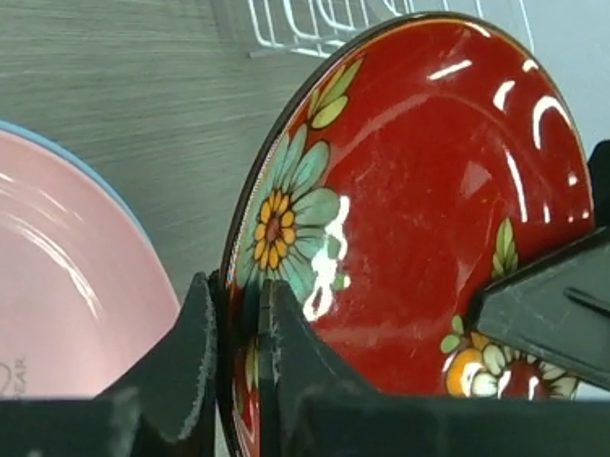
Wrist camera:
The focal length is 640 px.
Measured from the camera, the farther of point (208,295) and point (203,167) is point (203,167).
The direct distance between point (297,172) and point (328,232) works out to 2.2 centimeters.
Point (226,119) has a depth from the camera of 39.9 centimeters.
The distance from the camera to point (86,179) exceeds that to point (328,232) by 10.1 centimeters.
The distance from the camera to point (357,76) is 15.7 centimeters.
